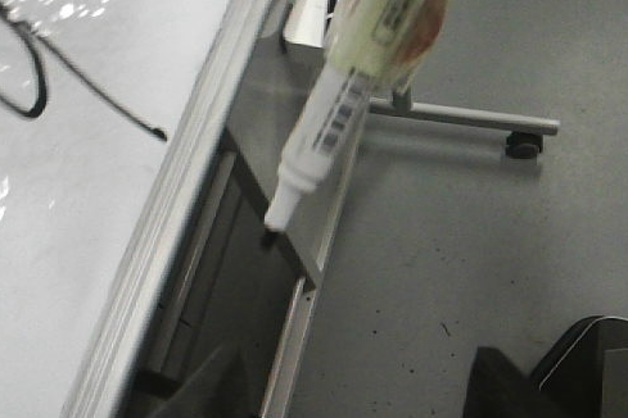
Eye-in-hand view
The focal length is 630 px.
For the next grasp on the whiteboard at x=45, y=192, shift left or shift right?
left

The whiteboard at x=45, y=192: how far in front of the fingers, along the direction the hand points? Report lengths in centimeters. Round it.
~14 centimeters

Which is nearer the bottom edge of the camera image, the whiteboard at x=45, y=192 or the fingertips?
the fingertips

